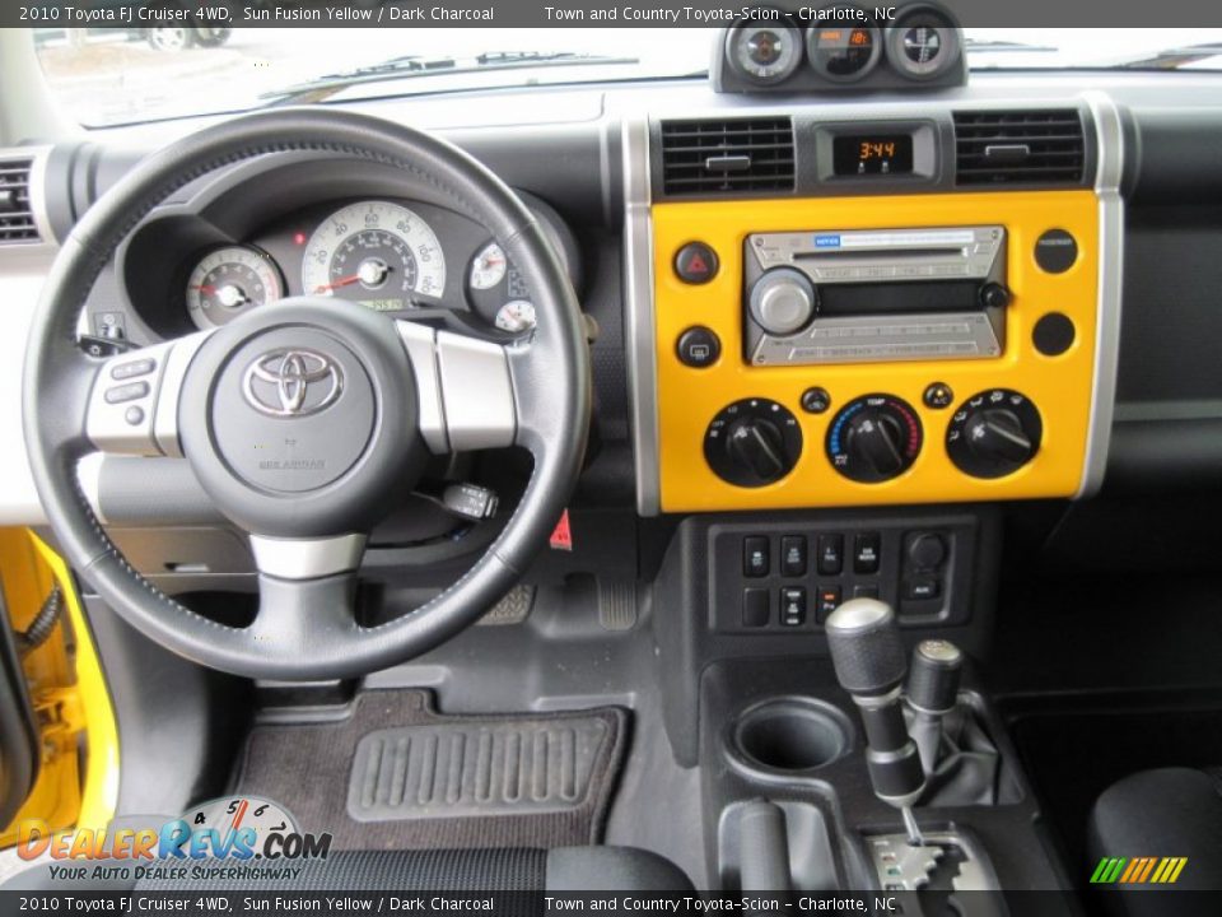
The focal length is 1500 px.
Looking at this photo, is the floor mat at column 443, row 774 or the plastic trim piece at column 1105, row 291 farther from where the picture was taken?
the floor mat
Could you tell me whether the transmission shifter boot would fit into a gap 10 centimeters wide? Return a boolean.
true
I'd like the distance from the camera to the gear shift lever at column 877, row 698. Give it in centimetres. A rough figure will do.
104 centimeters
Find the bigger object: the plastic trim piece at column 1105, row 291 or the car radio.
the plastic trim piece
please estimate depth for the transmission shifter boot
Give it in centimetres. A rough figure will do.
113 centimeters
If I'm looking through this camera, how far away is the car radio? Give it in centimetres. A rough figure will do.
114 centimeters
